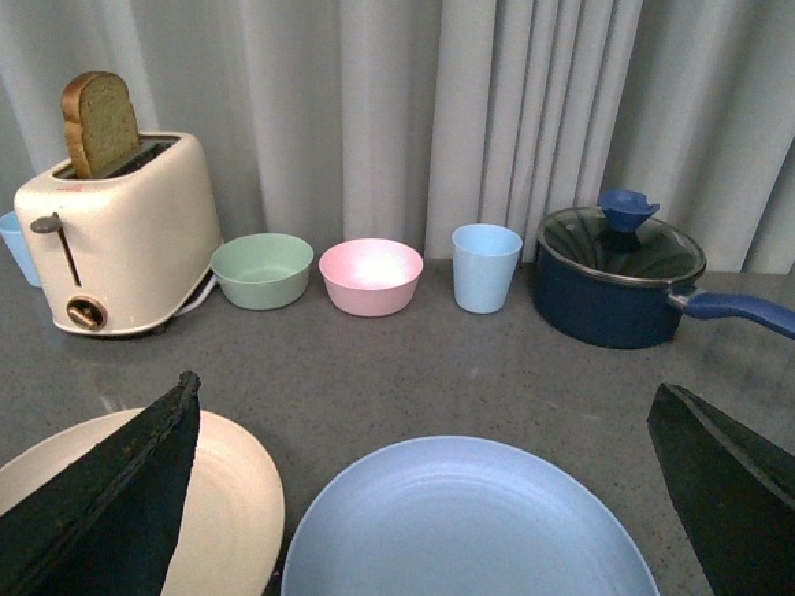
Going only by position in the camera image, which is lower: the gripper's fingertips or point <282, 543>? point <282, 543>
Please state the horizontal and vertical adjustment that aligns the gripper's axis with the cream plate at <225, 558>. left 108 millimeters; down 270 millimeters
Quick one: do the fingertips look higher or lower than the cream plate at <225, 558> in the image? higher
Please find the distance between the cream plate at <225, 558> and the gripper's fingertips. approximately 322 millimeters
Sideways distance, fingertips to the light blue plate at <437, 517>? right 36 millimeters
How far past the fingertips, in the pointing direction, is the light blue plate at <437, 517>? approximately 175 millimeters
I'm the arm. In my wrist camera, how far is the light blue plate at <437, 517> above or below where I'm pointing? down 274 millimeters
